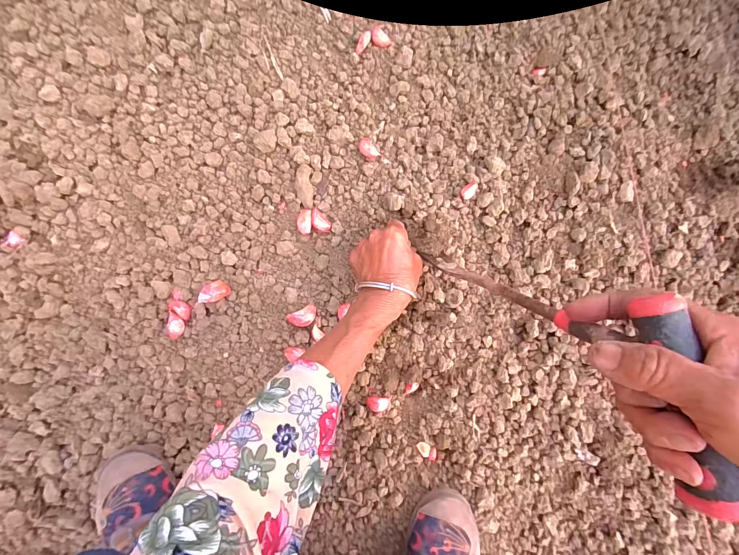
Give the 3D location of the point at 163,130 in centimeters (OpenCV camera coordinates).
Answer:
(-27.3, -19.5, 47.6)

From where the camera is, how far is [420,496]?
45.5 centimetres

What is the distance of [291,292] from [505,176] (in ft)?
1.074

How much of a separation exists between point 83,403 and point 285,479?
0.364 meters

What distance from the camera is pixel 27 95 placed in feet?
1.531

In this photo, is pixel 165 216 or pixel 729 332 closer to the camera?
pixel 729 332

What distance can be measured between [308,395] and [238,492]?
0.268 feet

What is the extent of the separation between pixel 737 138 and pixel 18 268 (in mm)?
965

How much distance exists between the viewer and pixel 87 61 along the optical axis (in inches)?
18.63

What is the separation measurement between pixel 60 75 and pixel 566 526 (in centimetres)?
88.5

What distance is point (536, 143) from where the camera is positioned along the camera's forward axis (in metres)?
0.485

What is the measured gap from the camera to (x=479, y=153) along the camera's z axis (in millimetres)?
479

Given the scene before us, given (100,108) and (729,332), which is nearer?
(729,332)

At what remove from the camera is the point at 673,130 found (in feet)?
1.639

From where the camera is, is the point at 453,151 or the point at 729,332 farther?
the point at 453,151

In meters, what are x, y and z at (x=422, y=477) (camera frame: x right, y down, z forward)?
(0.069, 0.258, 0.461)

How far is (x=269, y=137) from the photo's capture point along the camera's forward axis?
46.1 cm

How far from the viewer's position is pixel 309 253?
47.5 centimetres

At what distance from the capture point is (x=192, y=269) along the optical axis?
0.462 metres

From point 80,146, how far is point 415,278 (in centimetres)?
46.6

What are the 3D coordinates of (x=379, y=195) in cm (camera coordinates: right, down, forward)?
(1.3, -10.8, 47.0)
